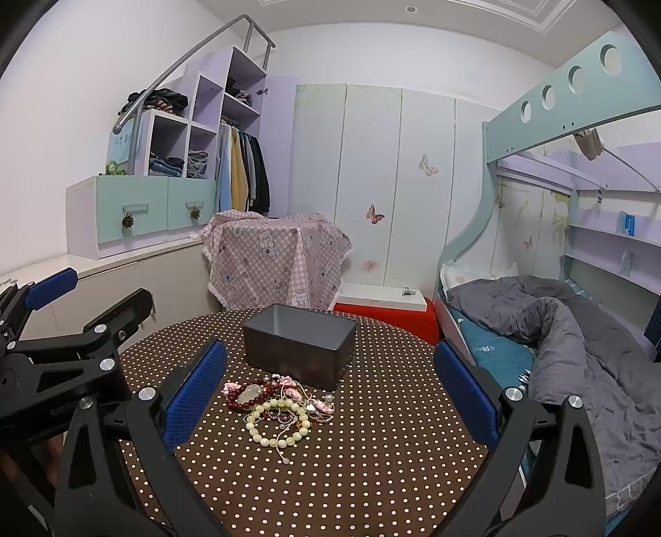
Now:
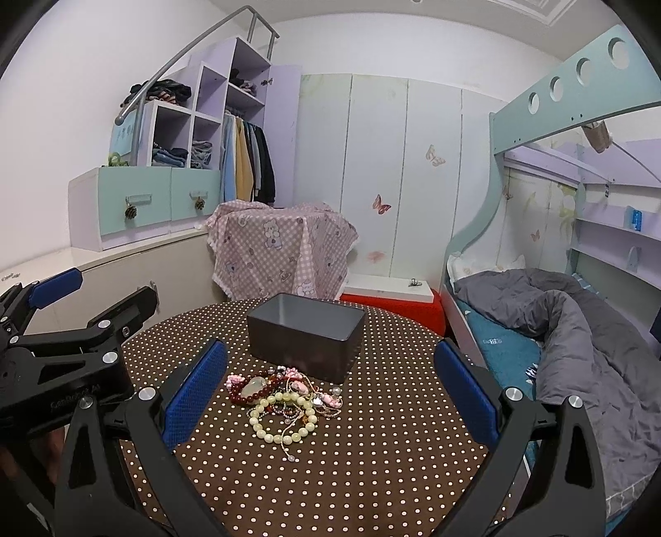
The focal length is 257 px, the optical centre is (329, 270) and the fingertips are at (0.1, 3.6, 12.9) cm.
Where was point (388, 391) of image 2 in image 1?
[379, 398]
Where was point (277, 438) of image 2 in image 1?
[273, 442]
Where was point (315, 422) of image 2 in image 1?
[309, 427]
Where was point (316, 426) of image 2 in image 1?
[309, 430]
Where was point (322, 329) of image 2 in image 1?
[315, 339]
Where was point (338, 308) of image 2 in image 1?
[331, 319]
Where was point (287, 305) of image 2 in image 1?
[281, 315]
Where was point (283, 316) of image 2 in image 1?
[278, 326]
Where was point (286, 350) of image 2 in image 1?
[281, 359]
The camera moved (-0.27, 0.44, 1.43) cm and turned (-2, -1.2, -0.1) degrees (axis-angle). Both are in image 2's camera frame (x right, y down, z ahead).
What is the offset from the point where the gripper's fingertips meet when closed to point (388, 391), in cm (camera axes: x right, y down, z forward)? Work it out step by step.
In image 1: (379, 398)
Lens distortion: too large to triangulate
Depth by eye ≈ 28.2 cm
Right of the camera ≈ 7.2 cm
Down from the camera ≈ 14.7 cm
Offset = (right, down, depth) - fingertips = (7.2, 14.7, 28.2) - (0.1, 3.6, 12.9) = (7.1, 11.1, 15.3) cm
Between the fingers? no
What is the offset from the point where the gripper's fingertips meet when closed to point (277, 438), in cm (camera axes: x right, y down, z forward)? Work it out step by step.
In image 1: (273, 442)
Lens distortion: too large to triangulate
Depth by eye ≈ 20.0 cm
Right of the camera ≈ -4.9 cm
Down from the camera ≈ 15.8 cm
Offset = (right, down, depth) - fingertips = (-4.9, 15.8, 20.0) - (0.1, 3.6, 12.9) = (-5.0, 12.2, 7.1) cm
Between the fingers? no
